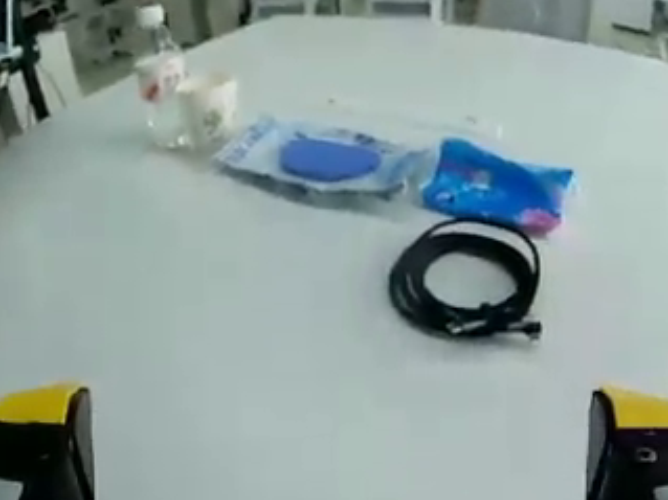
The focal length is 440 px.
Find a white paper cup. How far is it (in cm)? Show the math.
Location: (206, 95)
Opposite edges: (183, 114), (235, 103)
Size in the image = √((235 − 183)² + (114 − 103)²) = 53 px
True size ≈ 6.1 cm
Distance = focal length × true size ÷ size in the image = 440 × 6.1 ÷ 53 = 50.6 cm
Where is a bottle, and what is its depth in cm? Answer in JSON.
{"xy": [160, 67], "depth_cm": 48.2}
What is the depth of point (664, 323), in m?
0.247
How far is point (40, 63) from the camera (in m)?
1.723
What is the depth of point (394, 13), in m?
2.551
